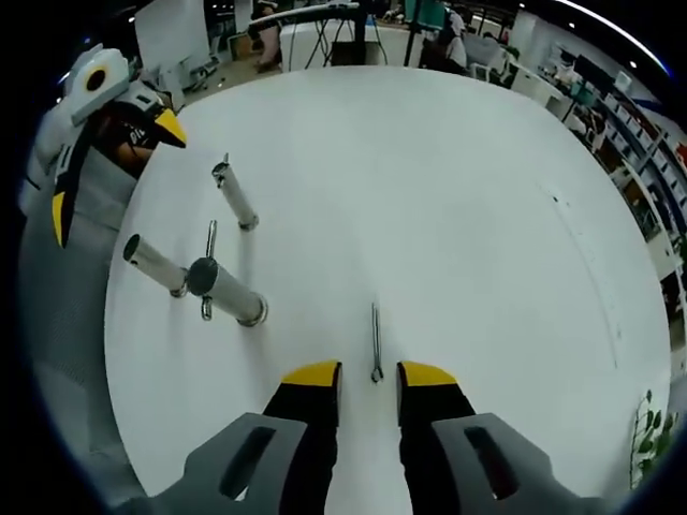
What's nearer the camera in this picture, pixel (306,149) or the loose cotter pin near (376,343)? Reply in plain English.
The loose cotter pin near (376,343) is the nearer one.
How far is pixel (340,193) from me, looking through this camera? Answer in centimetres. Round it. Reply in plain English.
Close to 19 centimeters.
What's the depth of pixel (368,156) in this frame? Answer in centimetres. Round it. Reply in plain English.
I'd estimate 22 centimeters.
